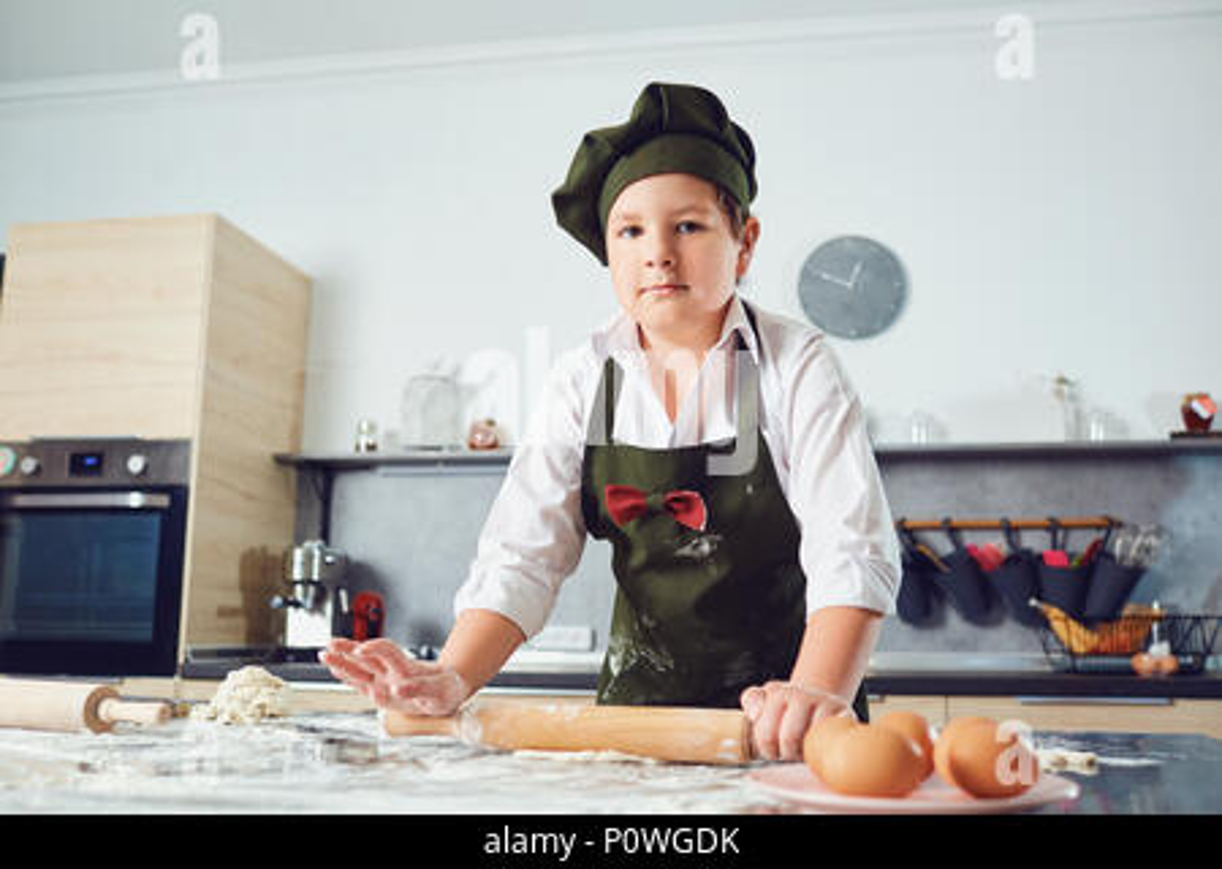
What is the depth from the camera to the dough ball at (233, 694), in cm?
108.1
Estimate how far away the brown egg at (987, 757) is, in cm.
62.1
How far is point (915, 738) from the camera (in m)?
0.65
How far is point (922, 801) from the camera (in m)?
0.62
